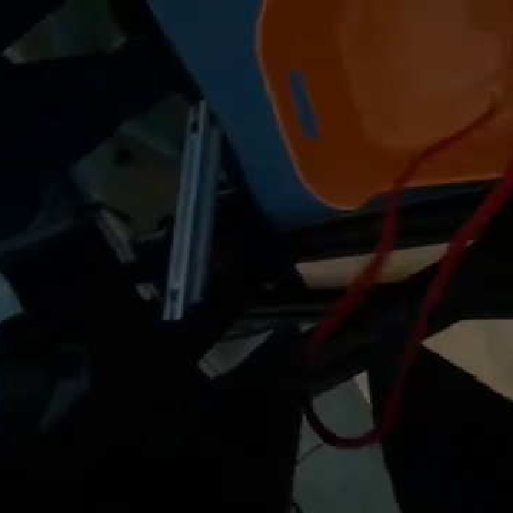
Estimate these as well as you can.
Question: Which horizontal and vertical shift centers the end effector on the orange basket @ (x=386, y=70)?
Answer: right 0.035m, then up 0.063m

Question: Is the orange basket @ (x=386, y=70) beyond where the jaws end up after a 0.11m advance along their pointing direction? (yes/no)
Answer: yes

